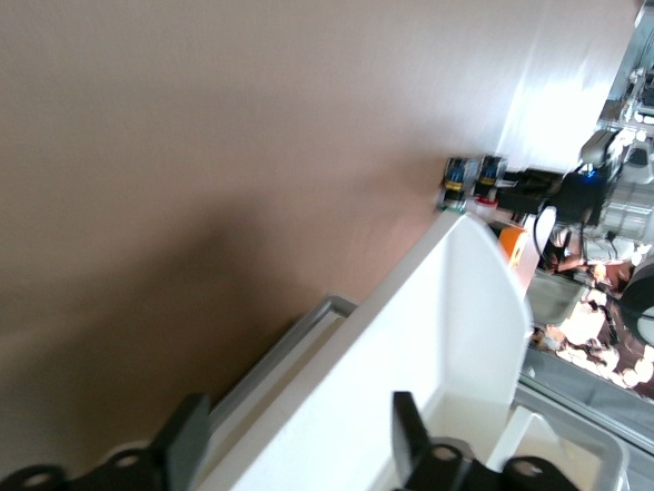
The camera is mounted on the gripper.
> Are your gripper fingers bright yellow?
No, my gripper fingers are black.
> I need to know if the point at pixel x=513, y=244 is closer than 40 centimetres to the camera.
no
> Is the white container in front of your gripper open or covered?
Open at the top
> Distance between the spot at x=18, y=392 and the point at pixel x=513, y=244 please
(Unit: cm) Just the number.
72.0
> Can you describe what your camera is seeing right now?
My black gripper fingers are over a white, open bin-like container beside a large plain brownish surface, with a cluttered, tilted background of equipment and people at the right.
